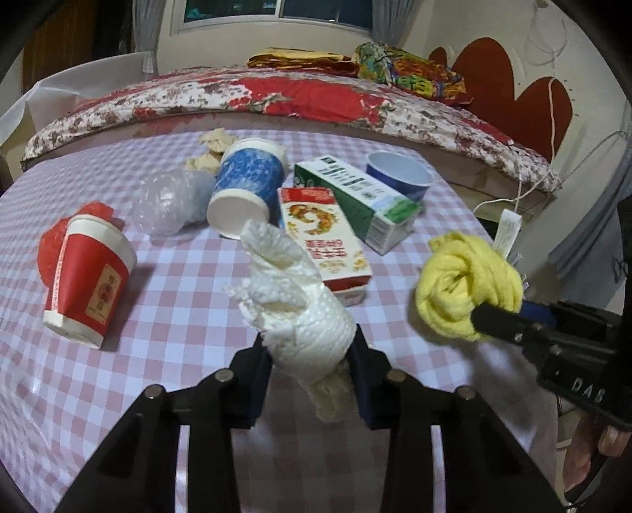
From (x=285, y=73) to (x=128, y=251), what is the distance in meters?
0.81

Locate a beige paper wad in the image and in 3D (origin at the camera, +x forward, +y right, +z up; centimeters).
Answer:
(213, 145), at (25.5, -11.8, 15.3)

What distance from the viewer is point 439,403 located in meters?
0.06

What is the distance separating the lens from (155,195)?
0.18 metres

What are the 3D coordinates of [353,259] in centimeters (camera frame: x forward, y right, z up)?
(16.4, 3.1, 0.7)

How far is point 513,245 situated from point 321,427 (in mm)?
168

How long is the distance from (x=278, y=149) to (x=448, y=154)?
48.2 cm

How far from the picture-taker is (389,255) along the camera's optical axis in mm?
221

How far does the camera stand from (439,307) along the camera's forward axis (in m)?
0.13

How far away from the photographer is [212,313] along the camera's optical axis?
0.535 feet

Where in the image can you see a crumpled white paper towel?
(294, 308)

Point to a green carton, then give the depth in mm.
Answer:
[355, 197], 207 mm

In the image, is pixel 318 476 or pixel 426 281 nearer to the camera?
pixel 318 476

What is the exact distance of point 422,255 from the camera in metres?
0.23

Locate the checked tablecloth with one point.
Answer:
(177, 324)

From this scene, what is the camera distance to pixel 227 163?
7.84 inches

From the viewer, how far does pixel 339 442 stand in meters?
0.12

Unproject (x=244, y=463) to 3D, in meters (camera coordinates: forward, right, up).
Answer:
(0.100, -0.037, -0.110)

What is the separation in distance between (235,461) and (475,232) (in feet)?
1.14

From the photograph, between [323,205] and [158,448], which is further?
[323,205]

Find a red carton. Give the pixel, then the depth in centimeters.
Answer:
(324, 236), 17.6 centimeters

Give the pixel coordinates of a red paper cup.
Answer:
(88, 276)
